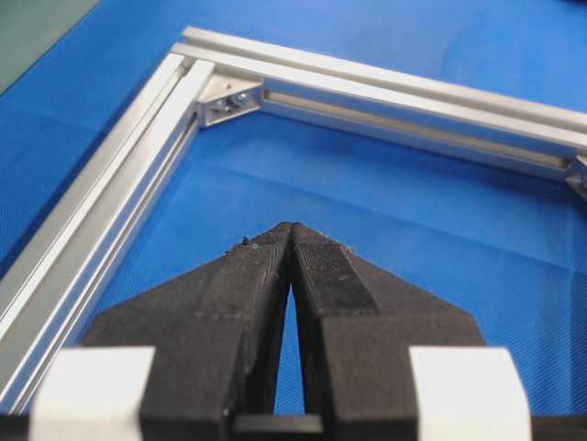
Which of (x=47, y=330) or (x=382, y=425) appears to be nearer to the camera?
(x=382, y=425)

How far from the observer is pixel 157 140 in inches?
11.34

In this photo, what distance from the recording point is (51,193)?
11.71 inches

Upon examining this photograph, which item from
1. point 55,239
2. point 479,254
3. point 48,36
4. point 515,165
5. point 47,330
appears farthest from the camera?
point 48,36

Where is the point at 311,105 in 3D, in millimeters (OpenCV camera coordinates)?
(16, -64, 334)

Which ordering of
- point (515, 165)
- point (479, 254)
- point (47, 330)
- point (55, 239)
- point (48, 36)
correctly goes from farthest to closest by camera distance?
point (48, 36)
point (515, 165)
point (479, 254)
point (55, 239)
point (47, 330)

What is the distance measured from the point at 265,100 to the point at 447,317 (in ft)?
0.904

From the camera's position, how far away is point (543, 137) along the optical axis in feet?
0.998

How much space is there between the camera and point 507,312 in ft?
0.877

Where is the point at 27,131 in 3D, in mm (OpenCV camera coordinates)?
(-143, -47, 325)

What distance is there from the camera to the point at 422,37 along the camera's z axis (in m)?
0.406

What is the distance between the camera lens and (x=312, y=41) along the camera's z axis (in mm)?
396

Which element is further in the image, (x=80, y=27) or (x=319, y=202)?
(x=80, y=27)

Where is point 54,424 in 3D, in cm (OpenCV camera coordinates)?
(-2.4, 2.2, 6.2)

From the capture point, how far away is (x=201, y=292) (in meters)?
0.089

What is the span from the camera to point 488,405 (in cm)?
6.2

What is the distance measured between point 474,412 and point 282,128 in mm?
287

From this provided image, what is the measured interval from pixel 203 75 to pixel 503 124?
16.4cm

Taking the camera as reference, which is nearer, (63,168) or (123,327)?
(123,327)

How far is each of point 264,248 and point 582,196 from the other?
0.832 feet

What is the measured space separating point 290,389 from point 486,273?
0.372 ft

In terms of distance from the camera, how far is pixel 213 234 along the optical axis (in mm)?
286

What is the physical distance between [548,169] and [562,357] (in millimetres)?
110
